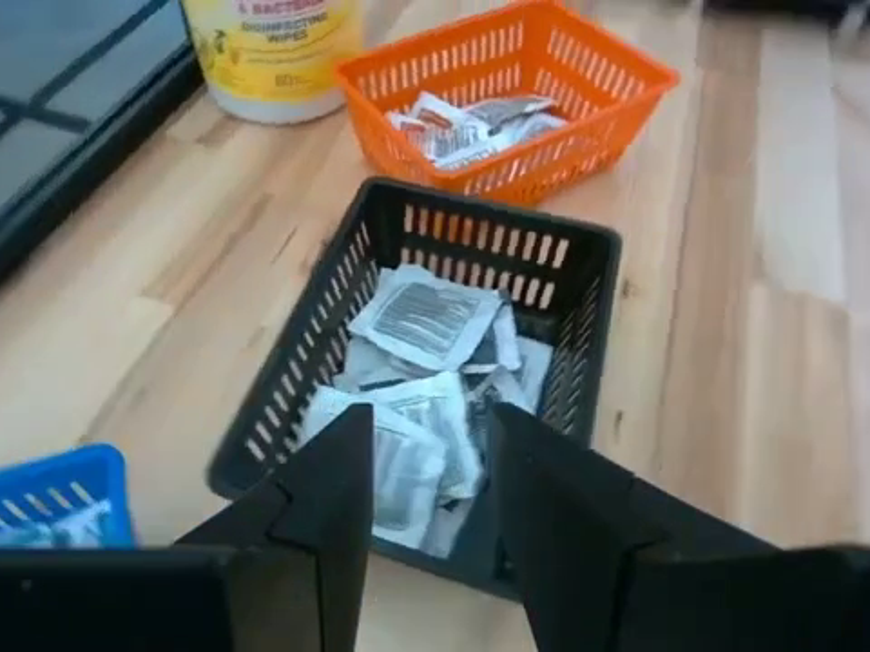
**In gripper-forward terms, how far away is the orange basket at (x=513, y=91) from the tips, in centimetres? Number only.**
32.8

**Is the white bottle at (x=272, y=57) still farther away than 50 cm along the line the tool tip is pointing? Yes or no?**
no

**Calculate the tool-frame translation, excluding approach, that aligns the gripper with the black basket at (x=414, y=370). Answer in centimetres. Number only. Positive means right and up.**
0.4, -4.6

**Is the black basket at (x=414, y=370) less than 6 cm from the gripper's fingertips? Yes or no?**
no

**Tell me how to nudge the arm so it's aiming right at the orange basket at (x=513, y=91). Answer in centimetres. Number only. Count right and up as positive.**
7.8, 7.3

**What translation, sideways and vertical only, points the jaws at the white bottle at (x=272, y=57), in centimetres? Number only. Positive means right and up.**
-7.5, 9.0

